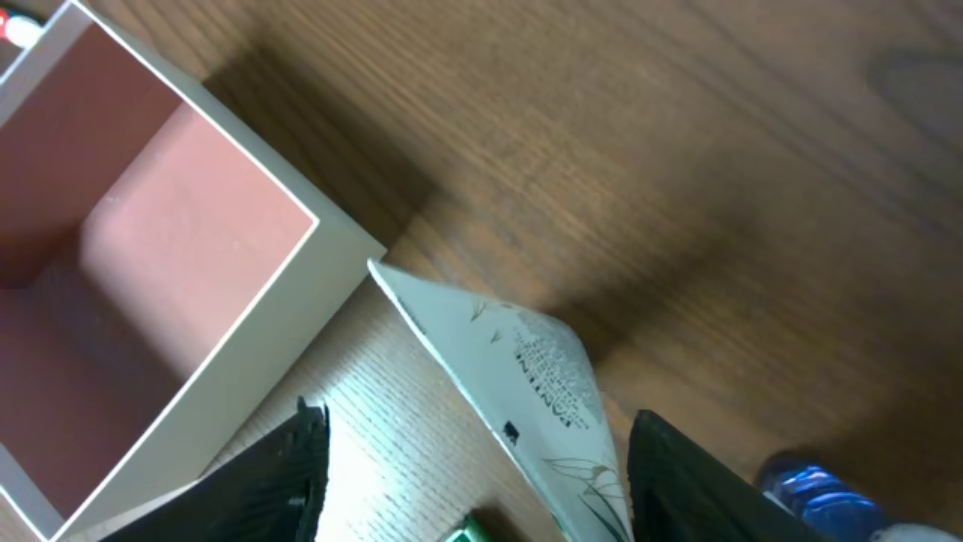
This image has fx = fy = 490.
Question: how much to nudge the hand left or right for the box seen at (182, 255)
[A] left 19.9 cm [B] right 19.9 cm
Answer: A

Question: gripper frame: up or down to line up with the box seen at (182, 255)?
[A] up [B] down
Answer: B

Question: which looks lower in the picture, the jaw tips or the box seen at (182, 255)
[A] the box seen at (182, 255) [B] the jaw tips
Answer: B

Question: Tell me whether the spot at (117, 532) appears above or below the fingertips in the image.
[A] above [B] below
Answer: B

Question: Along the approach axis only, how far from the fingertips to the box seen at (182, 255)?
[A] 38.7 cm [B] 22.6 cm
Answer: B

